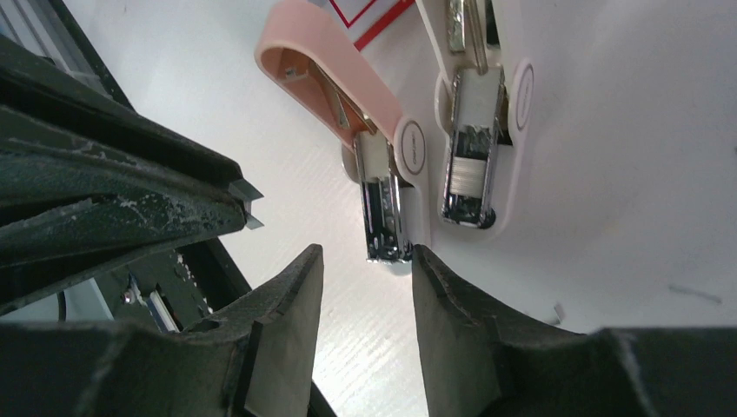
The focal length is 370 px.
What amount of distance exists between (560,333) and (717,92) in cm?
9.4

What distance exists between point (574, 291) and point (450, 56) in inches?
3.61

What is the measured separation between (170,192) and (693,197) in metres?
0.151

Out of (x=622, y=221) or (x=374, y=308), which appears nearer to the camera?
(x=622, y=221)

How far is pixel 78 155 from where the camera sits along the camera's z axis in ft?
0.277

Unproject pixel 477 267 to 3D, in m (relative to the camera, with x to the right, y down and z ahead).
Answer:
(0.042, 0.023, 0.149)

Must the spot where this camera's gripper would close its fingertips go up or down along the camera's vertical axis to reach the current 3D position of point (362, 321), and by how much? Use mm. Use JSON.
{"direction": "down", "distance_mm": 38}

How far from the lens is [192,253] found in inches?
10.15

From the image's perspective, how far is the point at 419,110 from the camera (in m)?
0.155

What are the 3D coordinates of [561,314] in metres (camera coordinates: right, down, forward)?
(0.069, 0.038, 0.134)

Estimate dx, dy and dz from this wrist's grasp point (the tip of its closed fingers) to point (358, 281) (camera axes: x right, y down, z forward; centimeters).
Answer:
(-0.5, 1.8, 3.2)

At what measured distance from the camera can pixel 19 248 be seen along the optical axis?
96mm

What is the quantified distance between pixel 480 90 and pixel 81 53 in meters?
0.352

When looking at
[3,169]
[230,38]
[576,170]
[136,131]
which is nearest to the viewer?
[3,169]

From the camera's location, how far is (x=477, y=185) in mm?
128

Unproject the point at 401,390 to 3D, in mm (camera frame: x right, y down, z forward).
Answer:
(14, 85, 175)

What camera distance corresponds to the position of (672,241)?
115mm

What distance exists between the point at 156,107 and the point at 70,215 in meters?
0.195

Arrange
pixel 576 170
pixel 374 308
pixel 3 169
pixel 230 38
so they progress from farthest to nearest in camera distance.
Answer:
pixel 230 38
pixel 374 308
pixel 576 170
pixel 3 169

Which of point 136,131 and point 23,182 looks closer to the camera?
point 23,182

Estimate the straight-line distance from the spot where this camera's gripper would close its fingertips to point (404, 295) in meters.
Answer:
0.034

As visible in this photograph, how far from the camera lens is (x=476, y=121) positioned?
0.124 metres

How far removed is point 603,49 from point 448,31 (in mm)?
54

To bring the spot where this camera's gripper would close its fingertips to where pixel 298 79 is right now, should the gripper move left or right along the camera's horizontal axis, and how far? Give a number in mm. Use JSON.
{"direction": "left", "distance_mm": 20}

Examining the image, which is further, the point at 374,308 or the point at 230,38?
the point at 230,38

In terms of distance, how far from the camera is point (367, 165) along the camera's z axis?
14.8 cm

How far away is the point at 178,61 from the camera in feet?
0.787
